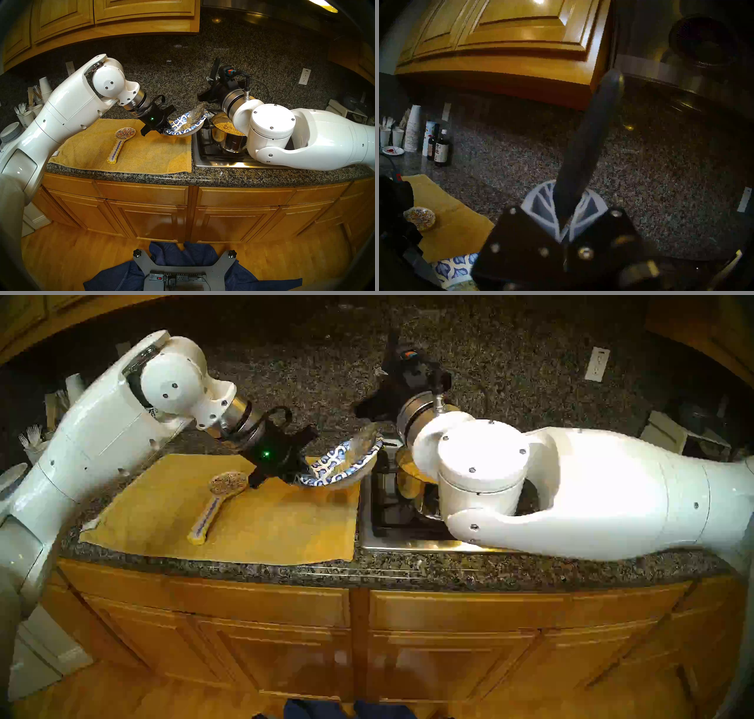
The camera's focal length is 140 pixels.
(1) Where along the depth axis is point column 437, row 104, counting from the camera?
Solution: approximately 81.2 cm
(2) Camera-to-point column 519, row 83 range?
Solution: approximately 39.1 cm
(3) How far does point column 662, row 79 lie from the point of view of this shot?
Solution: approximately 43.1 cm
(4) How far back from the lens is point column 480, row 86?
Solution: approximately 57.8 cm
